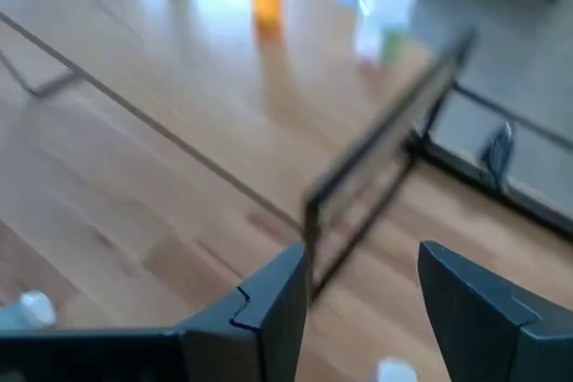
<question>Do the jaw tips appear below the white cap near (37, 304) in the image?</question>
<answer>No</answer>
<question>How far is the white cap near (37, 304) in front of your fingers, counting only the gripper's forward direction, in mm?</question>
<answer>About 127mm</answer>
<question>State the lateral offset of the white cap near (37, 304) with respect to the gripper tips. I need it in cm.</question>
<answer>24.3cm to the left</answer>
